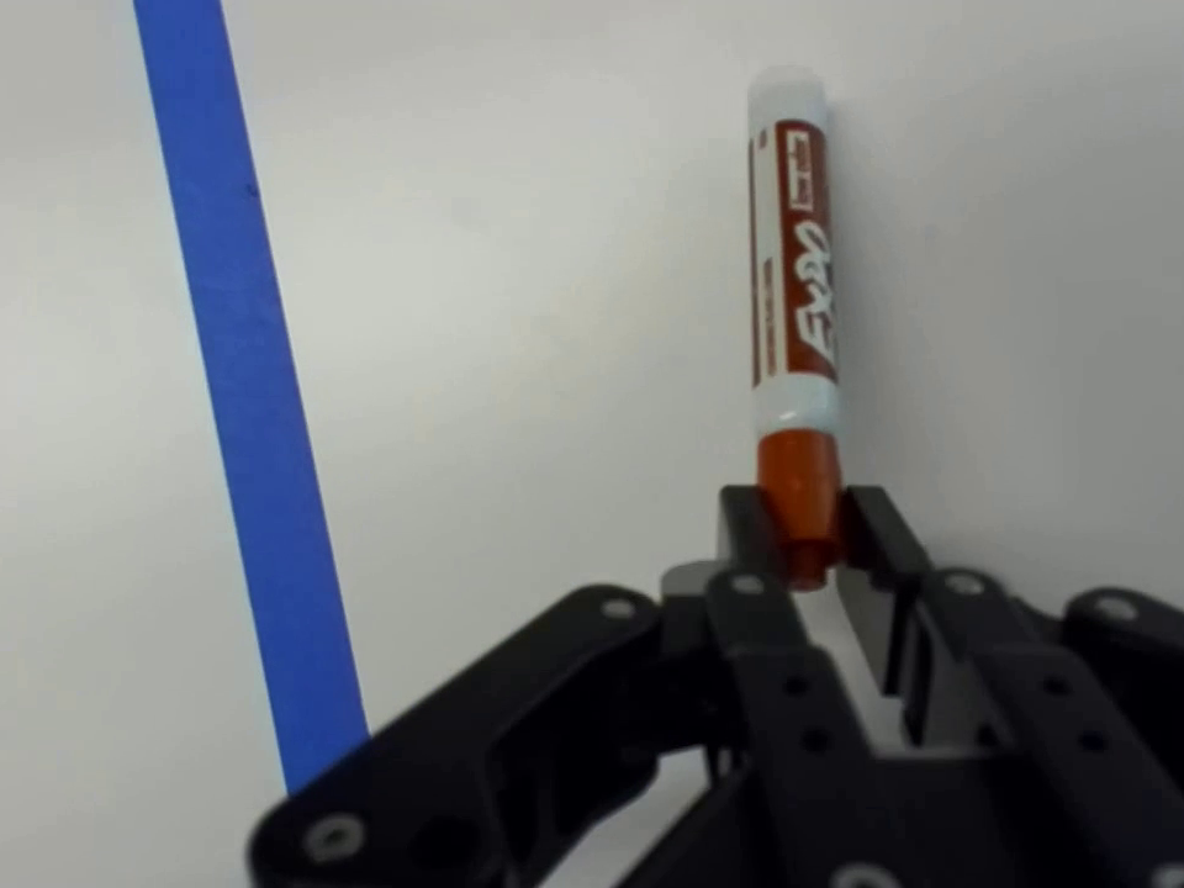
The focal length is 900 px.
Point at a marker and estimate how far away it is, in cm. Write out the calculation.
Location: (791, 322)
Edges: (753, 330), (834, 327)
Span in pixels = sqrt((834 - 753)^2 + (330 - 327)^2) = 81 px
True span ≈ 1.7 cm
Distance = focal length * true span / span in pixels = 900 * 1.7 / 81 = 18.9 cm
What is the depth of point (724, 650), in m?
0.11
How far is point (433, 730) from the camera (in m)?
0.10
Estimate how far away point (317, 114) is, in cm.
23.3
